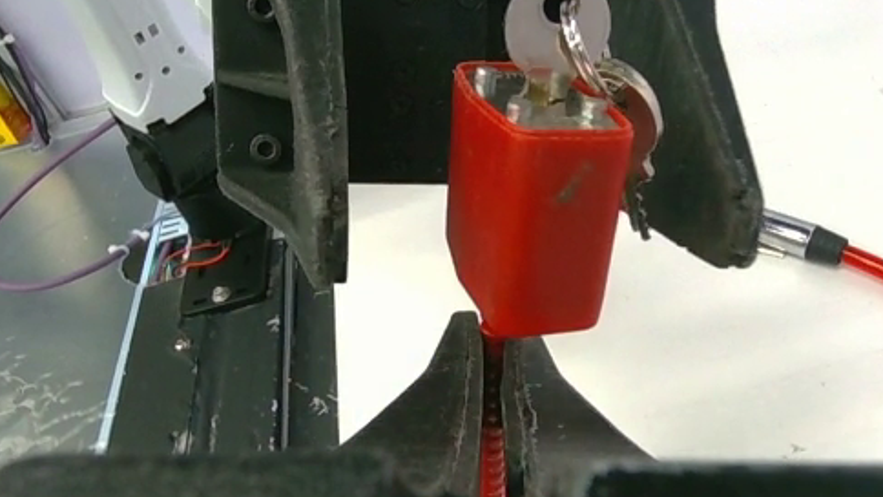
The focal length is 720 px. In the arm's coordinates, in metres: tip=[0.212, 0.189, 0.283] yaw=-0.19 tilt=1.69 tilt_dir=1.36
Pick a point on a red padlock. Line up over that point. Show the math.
Red padlock: at (533, 214)
Where the gripper would land: (497, 329)
Gap right in the picture ≈ 0.014 m
Gap up in the picture ≈ -0.021 m, after correcting for the viewing angle (in raw pixels, the point is above the landing spot)
Picture right, in the arm's axes = (cos(yaw), sin(yaw)) = (cos(-0.19), sin(-0.19)) = (0.982, -0.189)
Picture up, in the arm's axes = (-sin(yaw), cos(yaw)) = (0.189, 0.982)
Move = gap right × picture right + gap up × picture up = 0.014 × (0.982, -0.189) + (-0.021) × (0.189, 0.982) = (0.010, -0.023) m
New position = tip + move = (0.212, 0.189) + (0.010, -0.023) = (0.222, 0.166) m
Distance to move = √(0.010² + (-0.023)²) = 0.025 m
Lined up before the move (within 0.02 m)? 0.025 ≥ 0.02, so no
